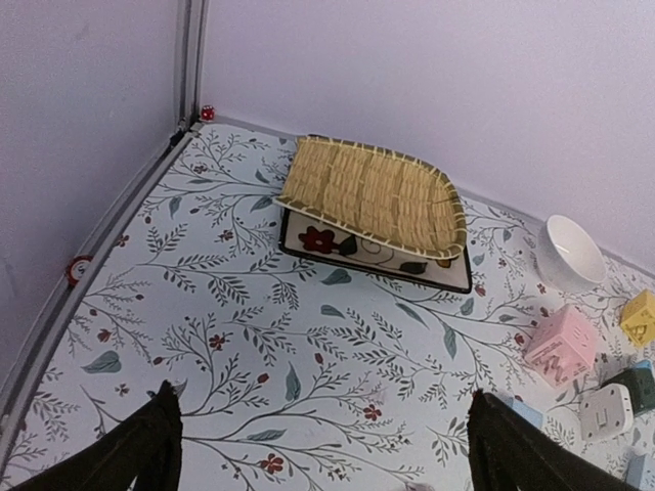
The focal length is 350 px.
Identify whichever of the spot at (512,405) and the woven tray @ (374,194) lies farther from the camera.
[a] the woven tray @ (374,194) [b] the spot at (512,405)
[a] the woven tray @ (374,194)

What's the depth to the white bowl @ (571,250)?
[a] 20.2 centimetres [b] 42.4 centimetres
[b] 42.4 centimetres

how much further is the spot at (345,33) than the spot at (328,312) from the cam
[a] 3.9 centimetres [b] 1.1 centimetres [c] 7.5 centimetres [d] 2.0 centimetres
[c] 7.5 centimetres

